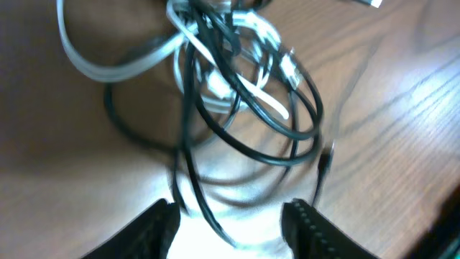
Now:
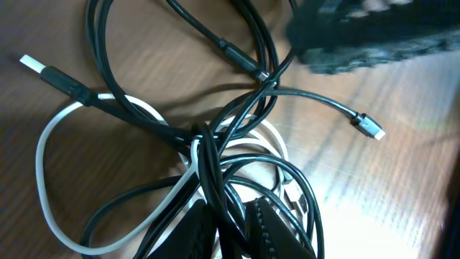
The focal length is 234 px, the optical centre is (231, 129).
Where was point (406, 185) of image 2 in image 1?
[415, 181]
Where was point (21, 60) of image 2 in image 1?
out of view
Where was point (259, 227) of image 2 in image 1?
on the gripper
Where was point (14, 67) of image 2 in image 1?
out of view
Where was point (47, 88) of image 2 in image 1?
out of view
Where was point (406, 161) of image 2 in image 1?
[422, 163]
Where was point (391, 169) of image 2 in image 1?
[409, 162]
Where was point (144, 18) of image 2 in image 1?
out of view
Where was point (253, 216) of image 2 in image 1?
on the gripper
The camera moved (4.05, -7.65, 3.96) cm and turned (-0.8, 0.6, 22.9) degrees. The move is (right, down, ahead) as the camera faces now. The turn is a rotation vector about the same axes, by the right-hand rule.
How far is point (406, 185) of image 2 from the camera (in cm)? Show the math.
Match in image 1: (415, 181)
Lens distortion: small
With the camera's turn undone = (415, 181) rotated by (0.8, -0.6, -22.9) degrees = (416, 103)
Shift in y = 103 - 185 = -82 px
Pixels from centre = 103 - 129 = -26 px
Depth = (focal length * move down - pixels from centre * move ahead) / shift = (234 * (-7.65) - (-26) * 3.96) / (-82) = (-1790.1 - (-102.96)) / (-82) = -1687.14 / (-82) = 20.6 cm
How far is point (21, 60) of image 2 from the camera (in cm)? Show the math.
Match in image 1: out of view, so can't triangulate
Depth ≈ 12.7 cm
